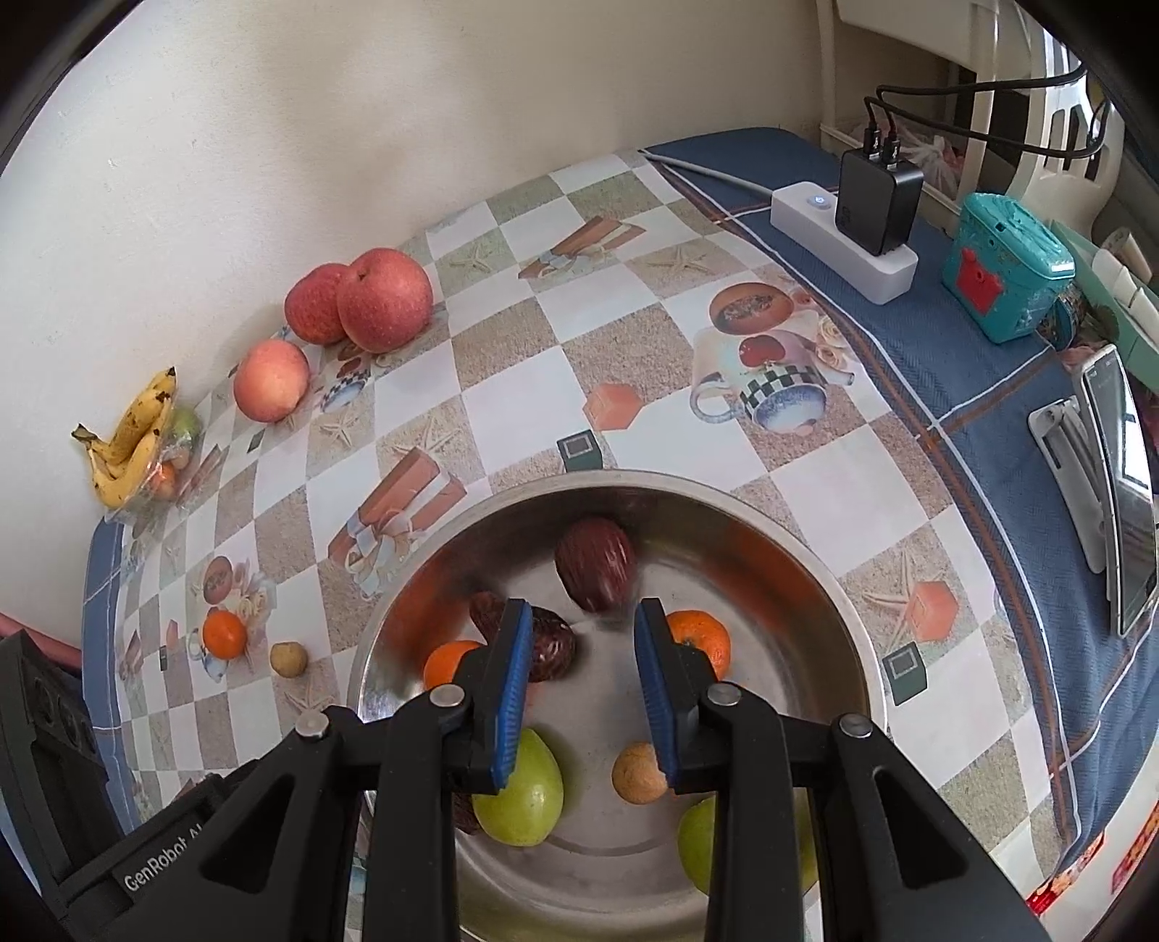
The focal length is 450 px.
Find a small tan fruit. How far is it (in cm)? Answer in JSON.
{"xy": [637, 780], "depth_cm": 15.2}
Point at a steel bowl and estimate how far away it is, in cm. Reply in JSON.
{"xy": [605, 874], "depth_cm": 15.3}
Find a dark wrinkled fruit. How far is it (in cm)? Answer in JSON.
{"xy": [593, 554], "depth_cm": 18.7}
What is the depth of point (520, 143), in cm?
34.1
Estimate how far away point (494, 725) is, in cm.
7.1
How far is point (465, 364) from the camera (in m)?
0.281
